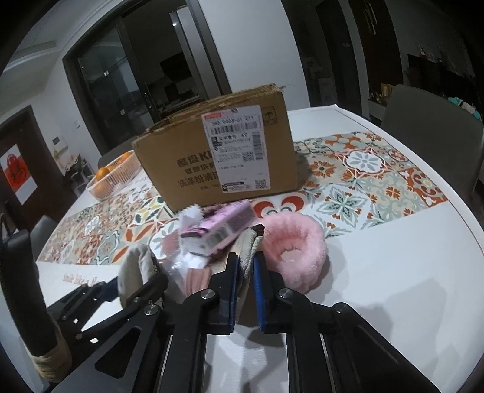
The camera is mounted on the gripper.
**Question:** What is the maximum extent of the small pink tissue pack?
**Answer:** 7.3 cm

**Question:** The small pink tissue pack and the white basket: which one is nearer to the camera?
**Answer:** the small pink tissue pack

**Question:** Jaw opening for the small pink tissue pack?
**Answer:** 3.0 cm

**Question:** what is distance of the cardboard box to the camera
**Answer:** 21.6 cm

